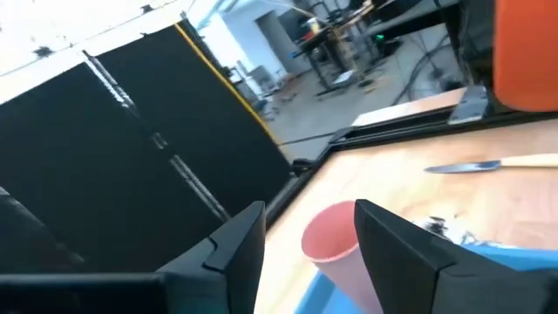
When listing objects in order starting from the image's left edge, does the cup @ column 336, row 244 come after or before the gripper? After.
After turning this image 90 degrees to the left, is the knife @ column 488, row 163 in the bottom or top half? Top.
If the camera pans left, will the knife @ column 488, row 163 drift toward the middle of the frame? No.
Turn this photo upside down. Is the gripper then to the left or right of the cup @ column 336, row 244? Right.
